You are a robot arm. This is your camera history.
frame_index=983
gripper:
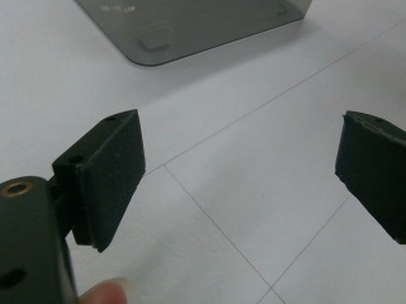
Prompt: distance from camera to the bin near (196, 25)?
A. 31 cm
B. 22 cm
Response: B

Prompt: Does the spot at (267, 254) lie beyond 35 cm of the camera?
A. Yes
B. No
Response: B

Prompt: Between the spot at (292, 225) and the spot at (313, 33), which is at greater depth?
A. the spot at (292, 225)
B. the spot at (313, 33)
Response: B

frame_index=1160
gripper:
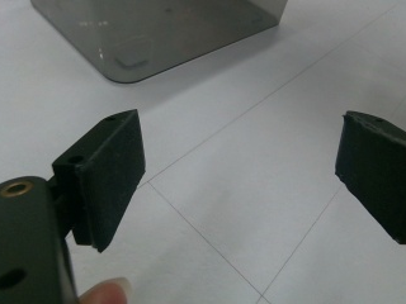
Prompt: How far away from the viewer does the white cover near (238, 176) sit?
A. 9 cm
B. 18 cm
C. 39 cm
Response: B

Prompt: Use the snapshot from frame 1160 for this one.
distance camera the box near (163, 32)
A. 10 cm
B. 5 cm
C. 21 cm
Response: C

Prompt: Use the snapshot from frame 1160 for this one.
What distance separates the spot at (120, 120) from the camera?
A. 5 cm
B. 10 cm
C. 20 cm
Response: B

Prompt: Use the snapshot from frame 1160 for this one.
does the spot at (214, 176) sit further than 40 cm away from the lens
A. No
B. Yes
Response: A

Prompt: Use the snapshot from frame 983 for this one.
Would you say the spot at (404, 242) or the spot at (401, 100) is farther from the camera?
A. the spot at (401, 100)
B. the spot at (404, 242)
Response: A

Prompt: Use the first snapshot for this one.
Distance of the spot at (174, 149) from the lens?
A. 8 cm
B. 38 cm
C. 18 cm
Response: C

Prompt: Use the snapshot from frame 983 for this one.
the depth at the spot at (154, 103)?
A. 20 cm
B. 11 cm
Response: A

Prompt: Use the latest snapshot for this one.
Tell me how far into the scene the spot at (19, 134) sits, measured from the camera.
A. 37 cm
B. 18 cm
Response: B

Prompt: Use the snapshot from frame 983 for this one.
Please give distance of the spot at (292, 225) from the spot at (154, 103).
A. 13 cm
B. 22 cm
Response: A

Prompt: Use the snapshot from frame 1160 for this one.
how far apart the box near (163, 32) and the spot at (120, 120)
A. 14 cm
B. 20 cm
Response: A

